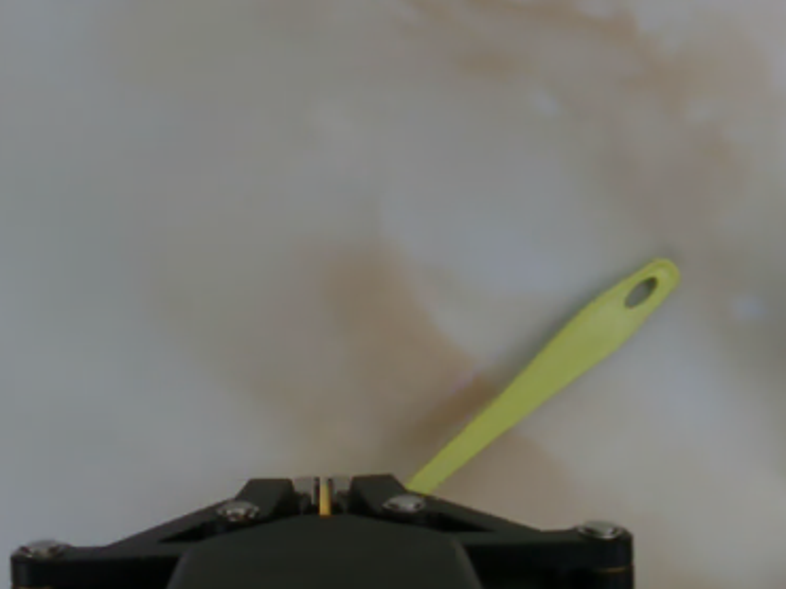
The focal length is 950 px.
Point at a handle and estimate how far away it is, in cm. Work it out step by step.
Location: (613, 316)
Opposite edges: (461, 467), (667, 261)
Apparent span = √((667 - 461)² + (467 - 261)²) = 291 px
Actual span ≈ 10.1 cm
Depth = focal length × actual span / apparent span = 950 × 10.1 / 291 = 33.0 cm
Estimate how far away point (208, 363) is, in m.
0.329
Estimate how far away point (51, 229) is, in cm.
32.0
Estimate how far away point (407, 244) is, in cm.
32.4
